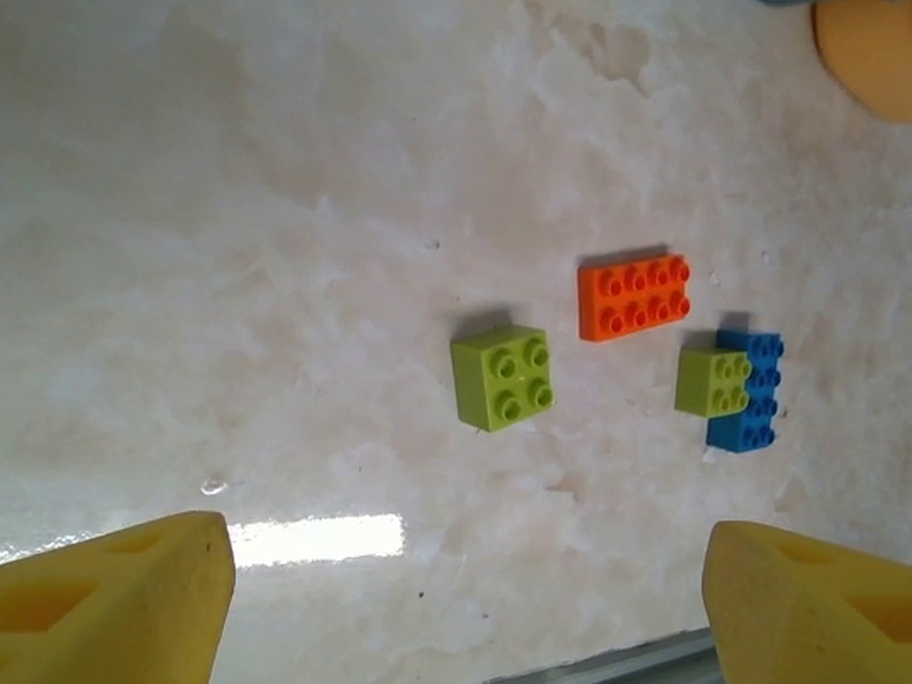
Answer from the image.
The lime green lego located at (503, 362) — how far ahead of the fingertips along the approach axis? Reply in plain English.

0.136 m.

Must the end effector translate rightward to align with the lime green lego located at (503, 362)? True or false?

True

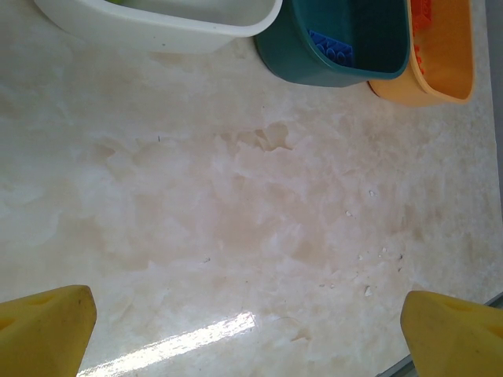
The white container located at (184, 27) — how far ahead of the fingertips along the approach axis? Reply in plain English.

0.127 m.

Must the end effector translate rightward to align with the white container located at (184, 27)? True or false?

False

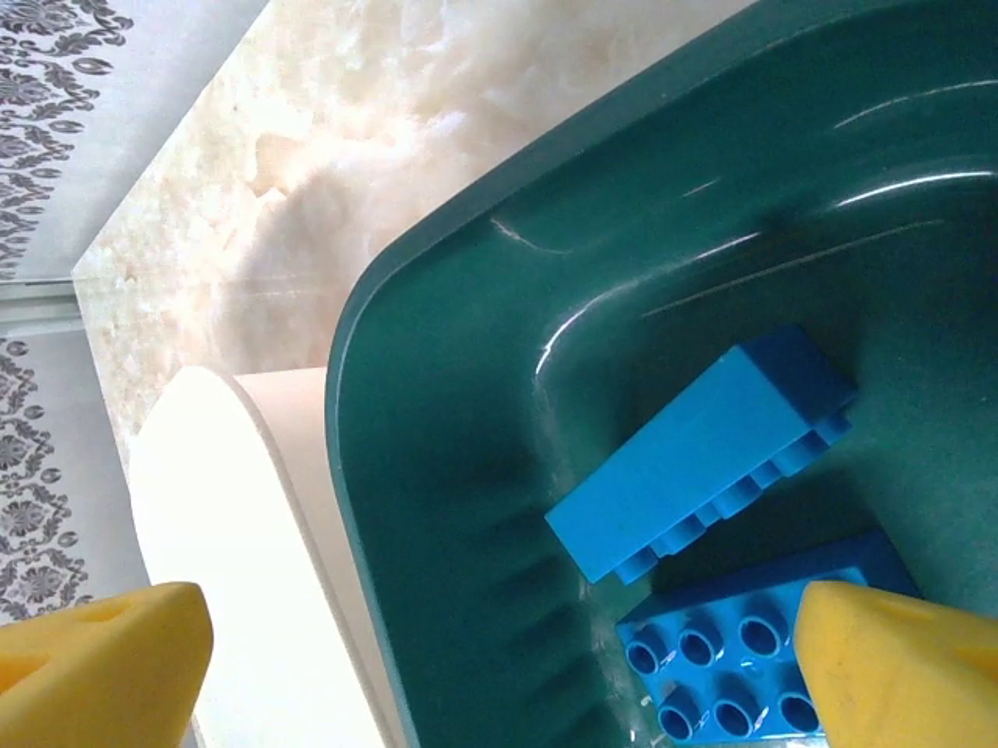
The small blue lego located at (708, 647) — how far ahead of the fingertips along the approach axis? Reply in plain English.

0.027 m.

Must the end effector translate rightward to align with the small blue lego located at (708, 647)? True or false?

True

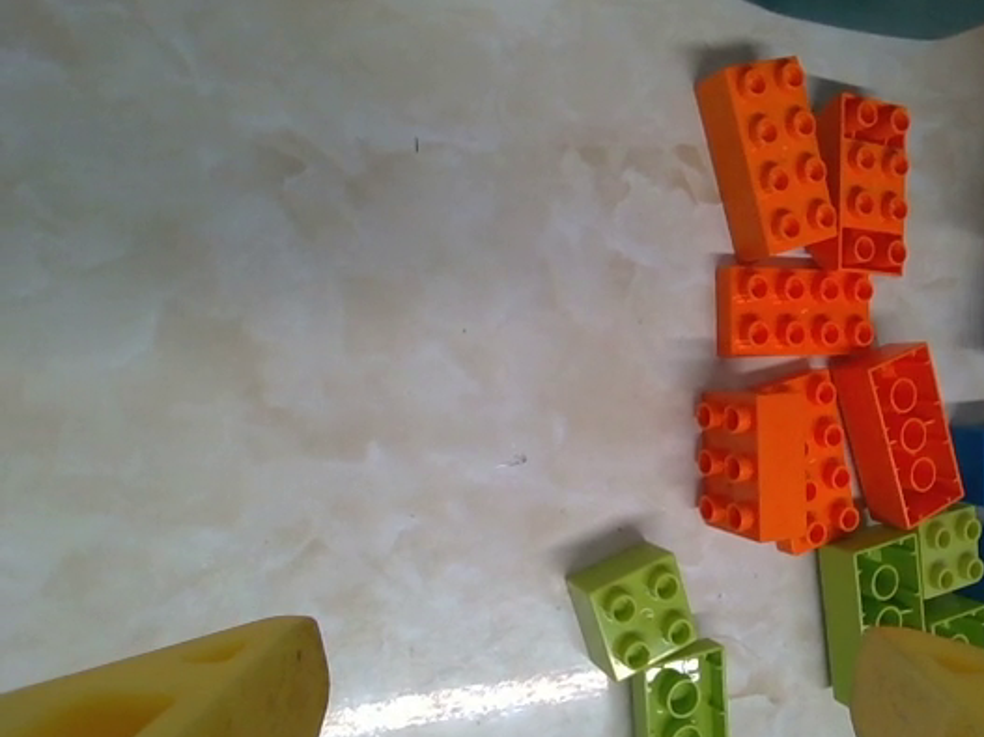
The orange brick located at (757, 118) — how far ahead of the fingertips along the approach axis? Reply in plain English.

0.189 m.

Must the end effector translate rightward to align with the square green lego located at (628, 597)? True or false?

True

